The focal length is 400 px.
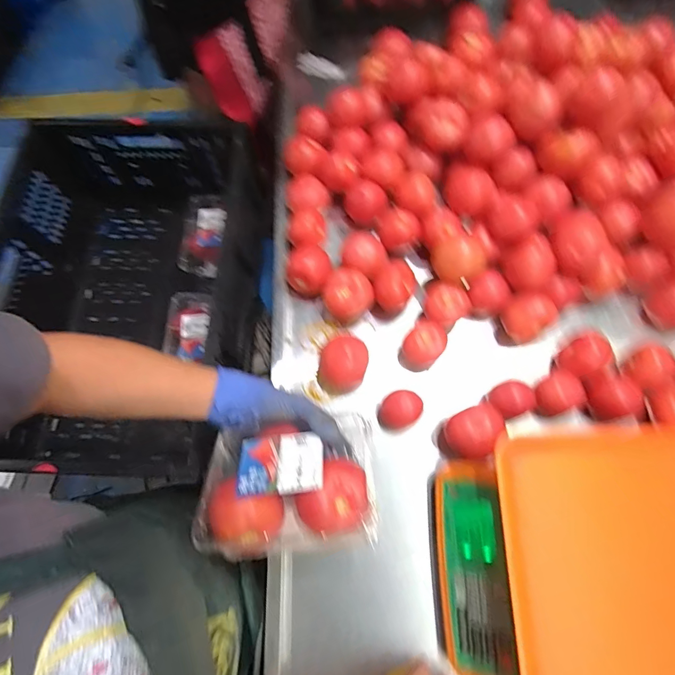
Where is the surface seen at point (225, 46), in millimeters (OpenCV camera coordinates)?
(-208, -540, 750)

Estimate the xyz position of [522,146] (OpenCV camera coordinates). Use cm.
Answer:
(26.8, -27.6, 58.5)

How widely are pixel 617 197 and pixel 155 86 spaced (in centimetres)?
189.9

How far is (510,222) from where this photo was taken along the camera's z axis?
0.57 meters

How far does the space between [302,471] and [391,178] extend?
0.46m

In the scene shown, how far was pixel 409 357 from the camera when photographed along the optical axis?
565mm

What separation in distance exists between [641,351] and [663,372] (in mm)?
35

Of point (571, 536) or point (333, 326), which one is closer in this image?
point (571, 536)

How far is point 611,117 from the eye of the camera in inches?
20.94

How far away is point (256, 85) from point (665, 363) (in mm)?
860

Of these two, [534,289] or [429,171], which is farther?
[429,171]

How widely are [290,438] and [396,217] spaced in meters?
0.37

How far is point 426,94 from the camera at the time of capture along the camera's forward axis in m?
0.62

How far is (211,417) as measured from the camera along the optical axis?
43.0 centimetres

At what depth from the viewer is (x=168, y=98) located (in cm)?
178.7

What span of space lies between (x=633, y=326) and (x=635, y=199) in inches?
7.07

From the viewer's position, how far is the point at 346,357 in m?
0.54

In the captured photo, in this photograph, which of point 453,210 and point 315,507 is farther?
point 453,210

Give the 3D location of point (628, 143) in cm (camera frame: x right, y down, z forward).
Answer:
(43.9, -29.2, 60.9)

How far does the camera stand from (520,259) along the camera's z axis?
1.842ft

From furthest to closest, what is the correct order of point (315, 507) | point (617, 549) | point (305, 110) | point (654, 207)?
point (305, 110) → point (654, 207) → point (617, 549) → point (315, 507)

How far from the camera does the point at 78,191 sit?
84.0cm

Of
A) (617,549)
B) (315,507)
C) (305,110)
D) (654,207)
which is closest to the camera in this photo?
(315,507)
